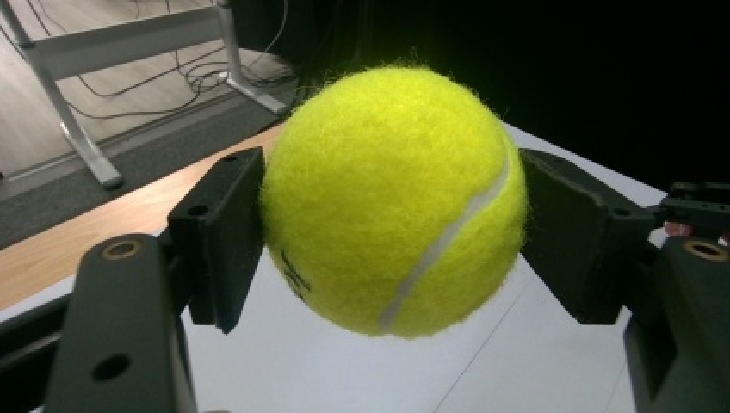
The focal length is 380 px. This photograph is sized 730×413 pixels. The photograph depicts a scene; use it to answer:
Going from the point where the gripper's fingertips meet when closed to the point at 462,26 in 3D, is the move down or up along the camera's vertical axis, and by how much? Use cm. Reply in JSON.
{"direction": "up", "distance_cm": 61.0}

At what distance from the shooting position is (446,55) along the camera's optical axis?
54.48 inches

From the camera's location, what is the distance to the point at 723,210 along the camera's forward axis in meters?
0.294

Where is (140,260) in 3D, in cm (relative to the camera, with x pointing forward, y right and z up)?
(6.9, -4.1, -1.0)

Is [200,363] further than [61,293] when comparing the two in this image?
No

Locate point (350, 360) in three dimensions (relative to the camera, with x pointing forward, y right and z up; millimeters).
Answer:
(291, -11, -120)

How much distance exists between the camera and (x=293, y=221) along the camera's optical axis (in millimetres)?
90

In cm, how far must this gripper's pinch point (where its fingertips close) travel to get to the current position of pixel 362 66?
160.0

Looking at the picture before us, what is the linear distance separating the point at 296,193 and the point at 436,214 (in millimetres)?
33

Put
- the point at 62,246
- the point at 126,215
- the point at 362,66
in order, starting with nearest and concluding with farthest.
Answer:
1. the point at 62,246
2. the point at 126,215
3. the point at 362,66

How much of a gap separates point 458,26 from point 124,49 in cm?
134.0

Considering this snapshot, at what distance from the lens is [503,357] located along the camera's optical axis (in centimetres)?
30.1

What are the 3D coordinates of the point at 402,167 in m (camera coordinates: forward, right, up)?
(0.079, 0.008, 0.008)

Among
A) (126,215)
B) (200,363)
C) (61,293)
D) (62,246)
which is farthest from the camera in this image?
(126,215)

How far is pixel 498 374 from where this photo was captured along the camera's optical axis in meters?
0.291

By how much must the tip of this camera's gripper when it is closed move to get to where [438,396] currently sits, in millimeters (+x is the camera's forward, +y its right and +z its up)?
(167, 50, -145)

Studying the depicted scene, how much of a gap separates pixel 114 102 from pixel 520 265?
2107mm

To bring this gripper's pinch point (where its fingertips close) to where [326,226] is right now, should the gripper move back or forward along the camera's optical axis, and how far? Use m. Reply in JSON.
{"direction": "back", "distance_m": 0.023}

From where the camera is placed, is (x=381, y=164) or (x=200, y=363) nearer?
(x=381, y=164)

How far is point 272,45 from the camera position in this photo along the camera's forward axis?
6.390 feet

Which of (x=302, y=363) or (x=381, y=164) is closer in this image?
(x=381, y=164)

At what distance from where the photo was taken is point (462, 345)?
0.306 meters

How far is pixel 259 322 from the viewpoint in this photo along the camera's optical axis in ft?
1.012

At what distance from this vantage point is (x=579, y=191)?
8.3cm

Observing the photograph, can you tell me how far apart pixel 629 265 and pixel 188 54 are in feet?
8.835

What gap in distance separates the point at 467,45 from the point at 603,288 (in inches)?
53.50

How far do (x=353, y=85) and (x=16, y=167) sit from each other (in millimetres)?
1916
